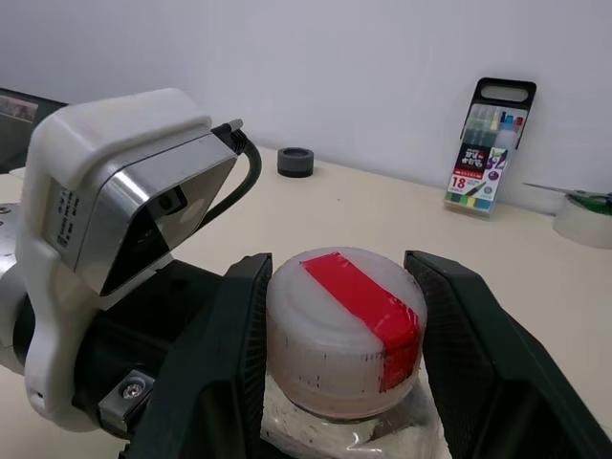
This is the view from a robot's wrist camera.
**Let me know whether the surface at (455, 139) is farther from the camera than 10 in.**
yes

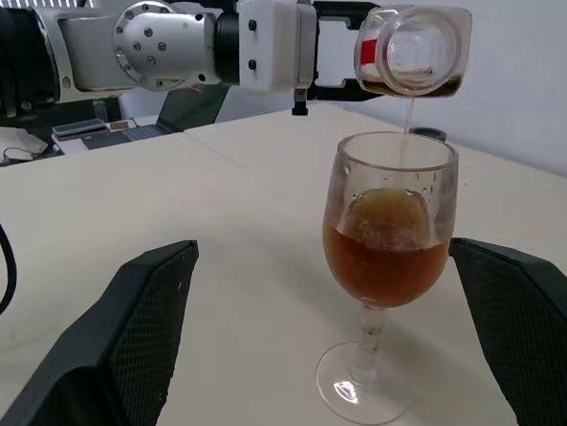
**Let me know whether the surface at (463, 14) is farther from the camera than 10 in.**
no

